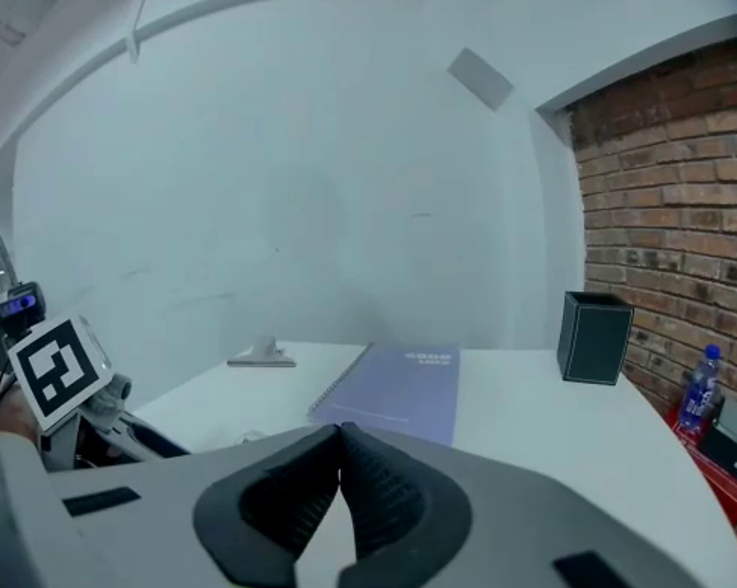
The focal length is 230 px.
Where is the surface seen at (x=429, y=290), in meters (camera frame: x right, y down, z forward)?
(0.223, -0.012, 0.839)

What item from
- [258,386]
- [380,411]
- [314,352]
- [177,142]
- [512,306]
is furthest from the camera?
[512,306]

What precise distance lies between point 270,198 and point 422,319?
69.3 cm

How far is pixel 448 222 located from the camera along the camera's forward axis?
817 millimetres

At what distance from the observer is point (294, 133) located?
677mm

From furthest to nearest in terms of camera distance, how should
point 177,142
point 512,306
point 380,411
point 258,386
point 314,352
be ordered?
1. point 512,306
2. point 177,142
3. point 314,352
4. point 258,386
5. point 380,411

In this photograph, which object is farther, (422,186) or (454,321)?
(454,321)

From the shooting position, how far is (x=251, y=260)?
28.06 inches

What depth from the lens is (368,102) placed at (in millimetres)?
704

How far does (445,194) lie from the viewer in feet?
2.625

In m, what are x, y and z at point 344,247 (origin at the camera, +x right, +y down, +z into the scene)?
(-0.080, -0.160, 0.763)

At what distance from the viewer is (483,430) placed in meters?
0.249

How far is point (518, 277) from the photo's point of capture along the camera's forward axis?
0.871 m

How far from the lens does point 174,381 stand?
0.704 m

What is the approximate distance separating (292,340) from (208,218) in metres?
0.535

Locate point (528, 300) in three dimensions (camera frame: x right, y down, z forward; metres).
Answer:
(0.642, 0.018, 0.836)

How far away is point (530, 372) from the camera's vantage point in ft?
1.151

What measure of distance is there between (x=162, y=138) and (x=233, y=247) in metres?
0.561

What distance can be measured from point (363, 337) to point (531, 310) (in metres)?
0.673

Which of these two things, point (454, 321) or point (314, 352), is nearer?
point (314, 352)

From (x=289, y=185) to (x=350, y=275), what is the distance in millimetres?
373

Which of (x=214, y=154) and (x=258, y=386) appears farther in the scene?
(x=214, y=154)

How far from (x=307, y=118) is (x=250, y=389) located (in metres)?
0.858
